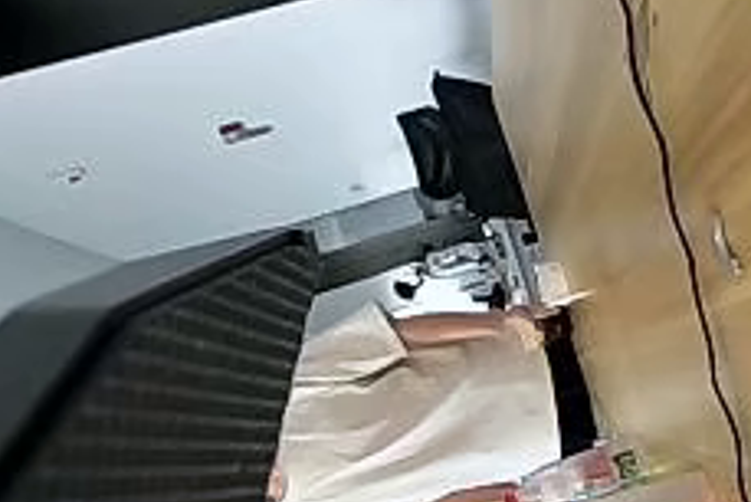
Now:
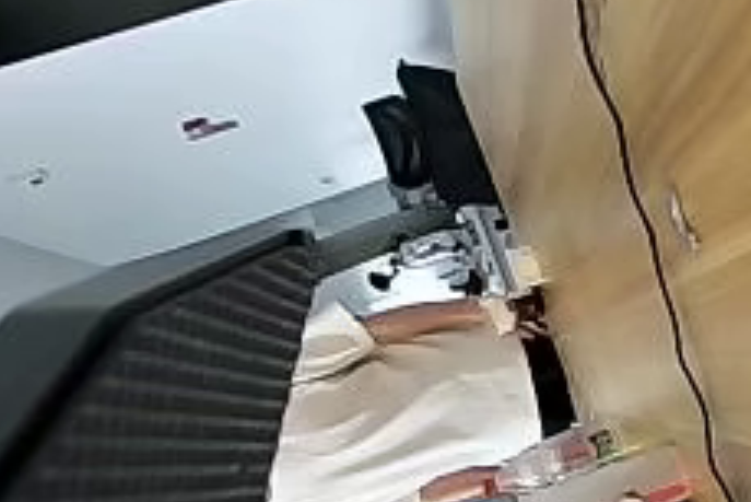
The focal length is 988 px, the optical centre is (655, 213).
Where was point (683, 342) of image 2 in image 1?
[718, 367]
